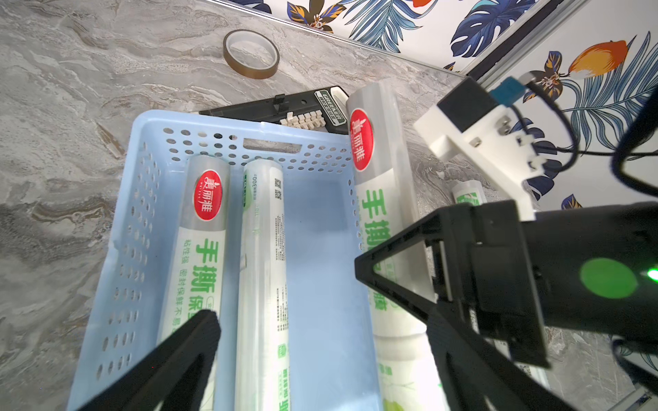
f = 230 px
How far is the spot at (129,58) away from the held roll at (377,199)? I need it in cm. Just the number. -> 38.4
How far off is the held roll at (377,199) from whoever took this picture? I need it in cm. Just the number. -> 18.0
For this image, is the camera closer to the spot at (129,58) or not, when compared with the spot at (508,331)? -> No.
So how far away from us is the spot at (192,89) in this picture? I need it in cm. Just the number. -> 33.3
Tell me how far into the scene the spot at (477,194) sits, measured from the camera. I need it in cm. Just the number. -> 40.3
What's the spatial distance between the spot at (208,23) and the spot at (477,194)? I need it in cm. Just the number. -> 54.5
